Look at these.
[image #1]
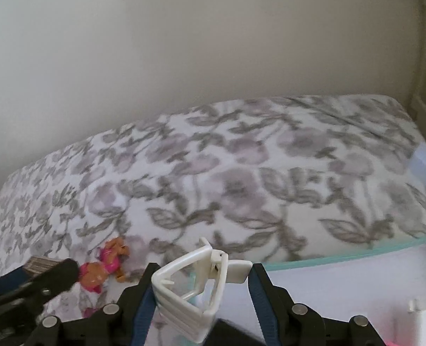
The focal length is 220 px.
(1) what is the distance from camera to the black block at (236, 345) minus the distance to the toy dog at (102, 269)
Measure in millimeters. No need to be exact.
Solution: -92
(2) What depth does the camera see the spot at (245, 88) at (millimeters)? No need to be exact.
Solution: 409
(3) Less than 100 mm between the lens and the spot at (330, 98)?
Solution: no
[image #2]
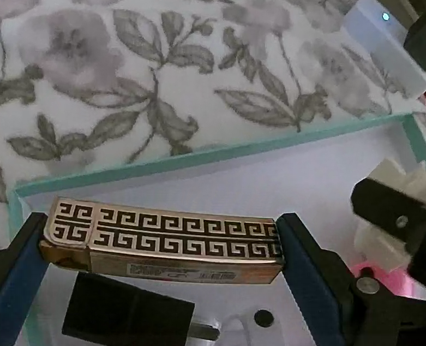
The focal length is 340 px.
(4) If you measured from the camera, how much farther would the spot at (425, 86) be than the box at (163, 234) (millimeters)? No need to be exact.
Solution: 181
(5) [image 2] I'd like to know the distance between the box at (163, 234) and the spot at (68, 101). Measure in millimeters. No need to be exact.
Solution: 131
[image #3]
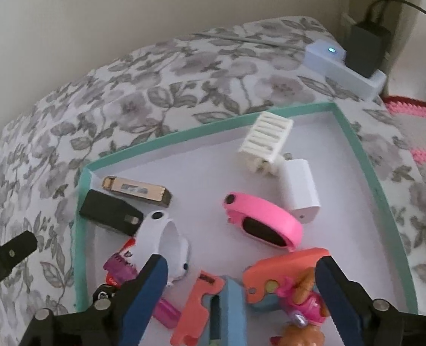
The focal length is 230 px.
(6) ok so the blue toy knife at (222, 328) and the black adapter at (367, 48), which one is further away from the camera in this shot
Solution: black adapter
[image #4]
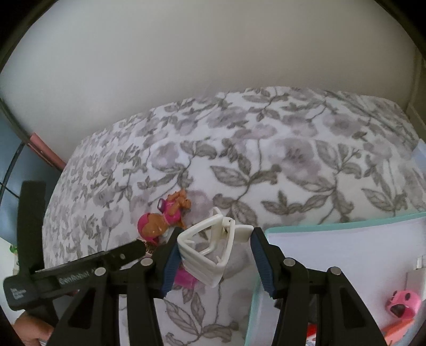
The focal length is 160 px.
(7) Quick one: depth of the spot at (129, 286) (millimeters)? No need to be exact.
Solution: 53
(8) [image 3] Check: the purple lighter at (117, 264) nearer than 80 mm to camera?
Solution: no
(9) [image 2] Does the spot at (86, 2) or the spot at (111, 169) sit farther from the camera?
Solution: spot at (86, 2)
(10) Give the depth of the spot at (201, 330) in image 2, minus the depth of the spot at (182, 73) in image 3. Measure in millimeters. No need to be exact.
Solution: -186
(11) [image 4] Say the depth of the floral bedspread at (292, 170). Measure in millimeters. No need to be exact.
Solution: 194
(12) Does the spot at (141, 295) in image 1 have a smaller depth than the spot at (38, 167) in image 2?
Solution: yes
